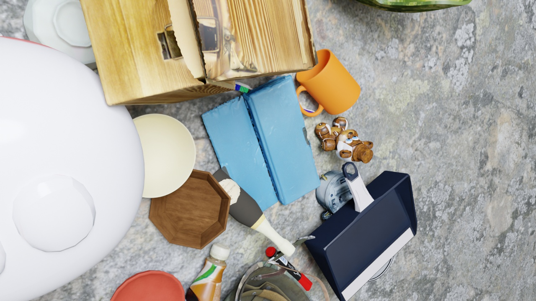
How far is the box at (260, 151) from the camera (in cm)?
68.2
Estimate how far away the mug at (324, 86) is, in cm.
70.3
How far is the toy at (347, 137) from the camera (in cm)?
73.5
